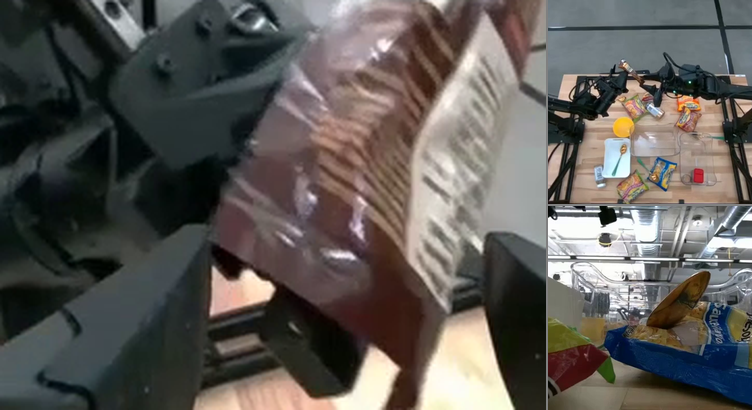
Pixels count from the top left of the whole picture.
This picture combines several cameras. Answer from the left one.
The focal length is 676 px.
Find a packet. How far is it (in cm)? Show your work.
Location: (412, 140)
Edges: (278, 91), (492, 169)
Apparent size = sqrt((492 - 278)**2 + (169 - 91)**2) = 228 px
Real size ~ 4.5 cm
Distance = focal length * real size / apparent size = 676 * 4.5 / 228 = 13.3 cm
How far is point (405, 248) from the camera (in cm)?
11.6
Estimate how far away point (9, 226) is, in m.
0.243
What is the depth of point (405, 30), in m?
0.130
